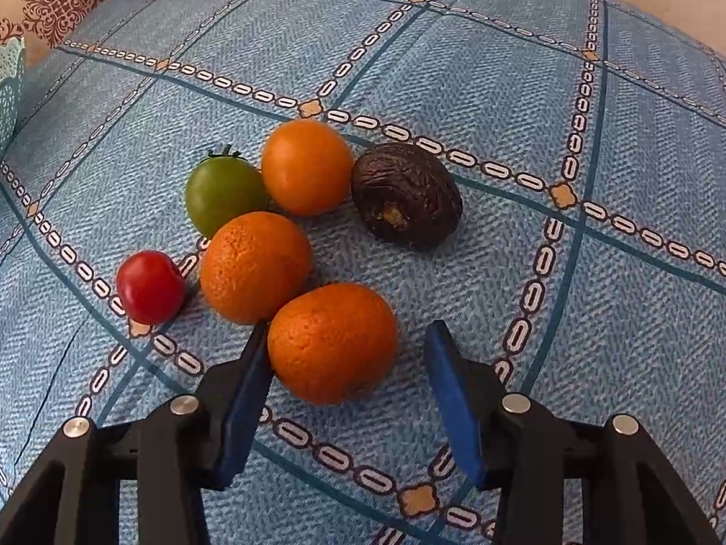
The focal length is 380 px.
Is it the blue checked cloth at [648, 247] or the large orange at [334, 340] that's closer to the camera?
the large orange
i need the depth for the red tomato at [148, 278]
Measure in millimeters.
126mm
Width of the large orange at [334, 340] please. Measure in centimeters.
3.7cm
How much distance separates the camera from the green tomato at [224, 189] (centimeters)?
13.2cm
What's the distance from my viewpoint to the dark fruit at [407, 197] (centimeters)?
12.1cm
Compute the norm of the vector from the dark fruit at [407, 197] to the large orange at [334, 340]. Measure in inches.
2.0in
